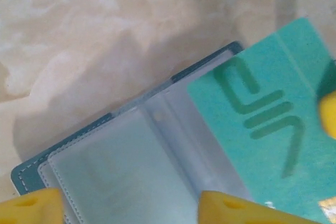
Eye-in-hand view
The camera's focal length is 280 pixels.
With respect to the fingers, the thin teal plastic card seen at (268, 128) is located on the right.
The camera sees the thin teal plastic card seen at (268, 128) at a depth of 11.7 cm.
